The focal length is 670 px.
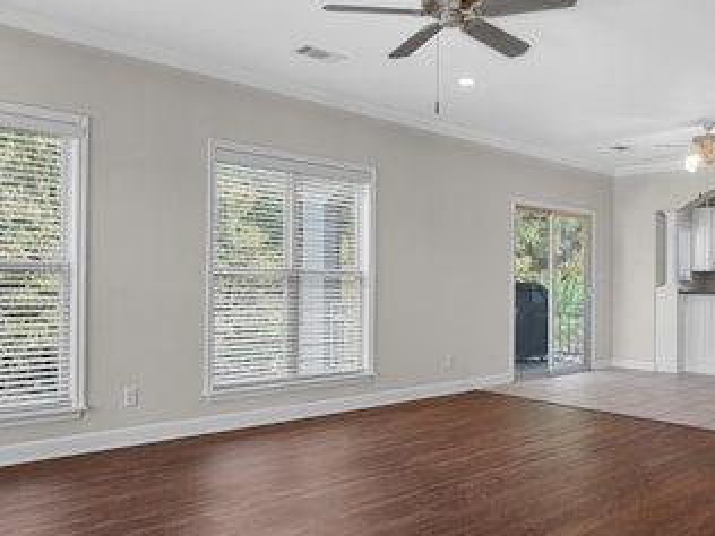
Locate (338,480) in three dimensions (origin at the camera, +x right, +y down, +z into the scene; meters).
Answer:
(-0.09, 1.24, 3.90)

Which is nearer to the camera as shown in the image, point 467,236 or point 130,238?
point 130,238

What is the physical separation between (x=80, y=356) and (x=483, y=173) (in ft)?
14.3

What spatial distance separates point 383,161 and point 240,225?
1576 millimetres

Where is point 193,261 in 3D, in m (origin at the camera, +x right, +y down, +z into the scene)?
(-1.17, -0.05, 5.04)

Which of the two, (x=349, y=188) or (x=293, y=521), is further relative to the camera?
(x=349, y=188)

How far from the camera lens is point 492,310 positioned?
724 cm

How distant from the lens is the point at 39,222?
175 inches

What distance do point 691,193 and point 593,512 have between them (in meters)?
5.93

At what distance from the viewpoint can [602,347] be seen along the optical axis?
856 cm

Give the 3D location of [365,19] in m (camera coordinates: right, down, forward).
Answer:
(0.07, -1.50, 4.05)

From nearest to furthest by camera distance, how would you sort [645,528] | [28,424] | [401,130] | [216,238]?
1. [645,528]
2. [28,424]
3. [216,238]
4. [401,130]

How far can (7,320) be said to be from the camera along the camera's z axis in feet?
14.2

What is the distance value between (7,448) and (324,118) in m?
3.35

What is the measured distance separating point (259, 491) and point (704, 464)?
9.06 feet

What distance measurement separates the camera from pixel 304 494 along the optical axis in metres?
3.67

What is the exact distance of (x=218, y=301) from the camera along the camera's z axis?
5.19 m

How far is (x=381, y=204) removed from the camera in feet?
20.2

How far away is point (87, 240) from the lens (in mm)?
4577

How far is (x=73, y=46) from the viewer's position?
15.0 feet

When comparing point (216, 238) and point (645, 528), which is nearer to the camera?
point (645, 528)

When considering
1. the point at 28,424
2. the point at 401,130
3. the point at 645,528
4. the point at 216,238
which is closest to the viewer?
the point at 645,528

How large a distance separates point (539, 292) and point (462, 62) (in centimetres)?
406
